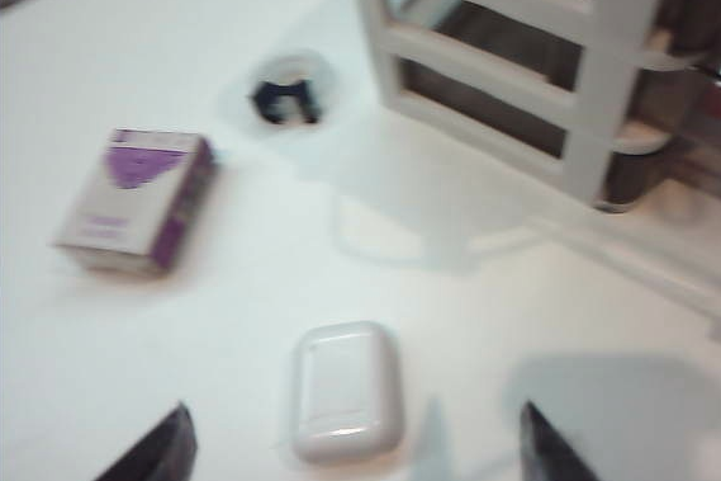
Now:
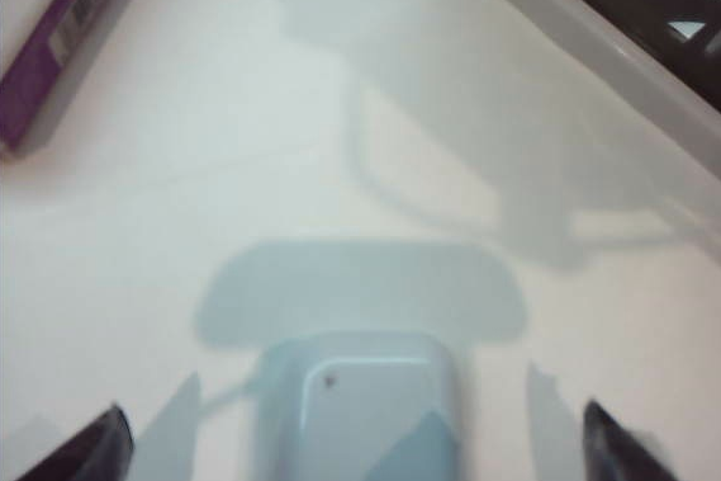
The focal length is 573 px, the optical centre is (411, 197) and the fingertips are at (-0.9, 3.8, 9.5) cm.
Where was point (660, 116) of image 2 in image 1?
[524, 166]
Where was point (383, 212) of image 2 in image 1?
[356, 264]
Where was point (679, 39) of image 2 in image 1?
[511, 120]
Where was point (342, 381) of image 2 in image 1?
[319, 349]
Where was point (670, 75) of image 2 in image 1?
[518, 142]
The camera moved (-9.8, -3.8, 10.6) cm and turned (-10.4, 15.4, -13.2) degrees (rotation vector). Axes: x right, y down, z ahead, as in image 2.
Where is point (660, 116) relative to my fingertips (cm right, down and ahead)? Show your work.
In image 1: (524, 166)
Lens distortion: small
Corrected for the turn = (524, 166) rotated by (10.4, -15.4, 13.2) degrees = (386, 71)
Disparity in x = 386 - 660 = -274 px
Pixels from centre = 386 - 411 = -25 px
Depth = (focal length · move right - pixels from centre · move ahead) / disparity = (573 · (-9.8) - (-25) · 10.6) / (-274) = (-5615.4 - (-265)) / (-274) = -5350.4 / (-274) = 19.5 cm
Right of the camera = (x - centre x) · depth / focal length = (660 - 411) · 19.5 / 573 = 8.5 cm
Down from the camera = (y - centre y) · depth / focal length = (116 - 197) · 19.5 / 573 = -2.8 cm
From the fingertips = (right, down, depth) - fingertips = (8.5, -2.8, 19.5) - (-0.9, 3.8, 9.5) = (9.4, -6.6, 10.0) cm
Between the fingers? no
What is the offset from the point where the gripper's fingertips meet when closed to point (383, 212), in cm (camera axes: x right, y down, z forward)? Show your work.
In image 1: (356, 264)
Lens distortion: small
Corrected for the turn = (356, 264) rotated by (10.4, -15.4, 13.2) degrees = (191, 127)
Disparity in x = 191 - 383 = -192 px
Pixels from centre = 191 - 411 = -220 px
Depth = (focal length · move right - pixels from centre · move ahead) / disparity = (573 · (-9.8) - (-220) · 10.6) / (-192) = (-5615.4 - (-2332)) / (-192) = -3283.4 / (-192) = 17.1 cm
Right of the camera = (x - centre x) · depth / focal length = (383 - 411) · 17.1 / 573 = -0.8 cm
Down from the camera = (y - centre y) · depth / focal length = (212 - 197) · 17.1 / 573 = 0.4 cm
From the fingertips = (right, down, depth) - fingertips = (-0.8, 0.4, 17.1) - (-0.9, 3.8, 9.5) = (0.1, -3.4, 7.6) cm
Between the fingers? no
